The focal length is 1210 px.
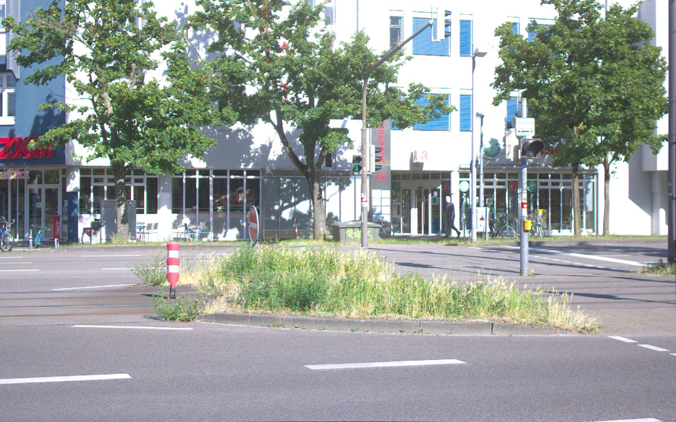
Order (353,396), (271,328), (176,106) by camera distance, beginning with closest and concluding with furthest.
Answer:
(353,396), (271,328), (176,106)

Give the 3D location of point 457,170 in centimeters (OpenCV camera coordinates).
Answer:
(541, -162, 5352)

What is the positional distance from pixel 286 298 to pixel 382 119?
29.1m

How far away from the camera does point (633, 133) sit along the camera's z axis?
42842 mm

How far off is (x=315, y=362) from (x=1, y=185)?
133ft

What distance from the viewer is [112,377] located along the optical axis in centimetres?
1006

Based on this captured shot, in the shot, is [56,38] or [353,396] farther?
[56,38]

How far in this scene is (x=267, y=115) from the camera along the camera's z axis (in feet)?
144

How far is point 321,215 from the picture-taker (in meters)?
50.9

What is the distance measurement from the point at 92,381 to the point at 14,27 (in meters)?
38.5

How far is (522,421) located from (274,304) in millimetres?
5987

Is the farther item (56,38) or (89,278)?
(56,38)

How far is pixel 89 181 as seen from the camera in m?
47.2

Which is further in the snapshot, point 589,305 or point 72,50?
point 72,50

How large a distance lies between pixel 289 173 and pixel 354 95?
7748mm

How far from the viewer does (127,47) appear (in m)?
37.6

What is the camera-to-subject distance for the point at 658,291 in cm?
1902

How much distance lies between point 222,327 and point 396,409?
5230 mm

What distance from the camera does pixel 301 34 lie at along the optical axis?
44.5 meters

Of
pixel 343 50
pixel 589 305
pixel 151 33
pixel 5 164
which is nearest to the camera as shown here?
pixel 589 305

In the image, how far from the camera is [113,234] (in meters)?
39.4

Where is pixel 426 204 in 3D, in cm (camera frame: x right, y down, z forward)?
(416, -11, 5537)

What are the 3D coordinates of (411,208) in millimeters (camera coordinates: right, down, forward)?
(3506, 76, 55908)
